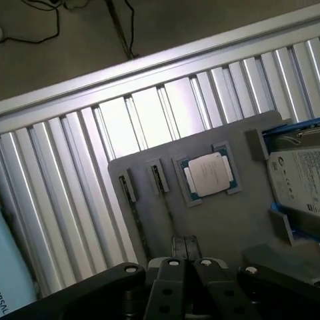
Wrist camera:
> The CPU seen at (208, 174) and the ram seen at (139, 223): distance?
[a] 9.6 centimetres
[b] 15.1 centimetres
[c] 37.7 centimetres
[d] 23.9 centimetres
[a] 9.6 centimetres
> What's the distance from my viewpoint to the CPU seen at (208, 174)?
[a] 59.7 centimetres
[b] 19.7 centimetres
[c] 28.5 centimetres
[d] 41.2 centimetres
[c] 28.5 centimetres
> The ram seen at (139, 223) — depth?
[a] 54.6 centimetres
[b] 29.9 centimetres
[b] 29.9 centimetres
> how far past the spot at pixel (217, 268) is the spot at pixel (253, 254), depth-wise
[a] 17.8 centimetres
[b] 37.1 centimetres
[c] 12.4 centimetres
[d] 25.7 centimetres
[a] 17.8 centimetres
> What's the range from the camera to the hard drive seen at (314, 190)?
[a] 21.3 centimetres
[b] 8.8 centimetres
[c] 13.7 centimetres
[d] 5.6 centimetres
[a] 21.3 centimetres
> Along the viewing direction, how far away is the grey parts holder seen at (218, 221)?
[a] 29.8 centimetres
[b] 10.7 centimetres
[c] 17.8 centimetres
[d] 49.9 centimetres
[a] 29.8 centimetres
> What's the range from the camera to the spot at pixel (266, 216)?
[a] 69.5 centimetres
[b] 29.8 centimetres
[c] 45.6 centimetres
[b] 29.8 centimetres
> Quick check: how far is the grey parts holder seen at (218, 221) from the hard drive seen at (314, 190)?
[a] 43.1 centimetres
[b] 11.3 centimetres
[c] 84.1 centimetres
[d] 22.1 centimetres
[b] 11.3 centimetres
